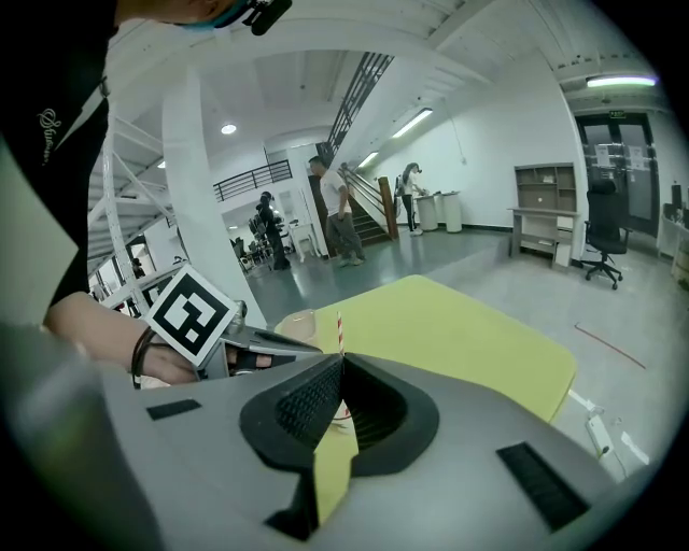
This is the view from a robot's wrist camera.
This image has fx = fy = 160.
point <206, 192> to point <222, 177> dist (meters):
6.47
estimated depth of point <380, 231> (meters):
3.56
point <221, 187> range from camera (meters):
5.09
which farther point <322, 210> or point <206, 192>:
point <322, 210>
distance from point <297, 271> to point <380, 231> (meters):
2.01
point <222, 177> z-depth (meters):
5.00
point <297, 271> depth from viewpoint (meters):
2.91
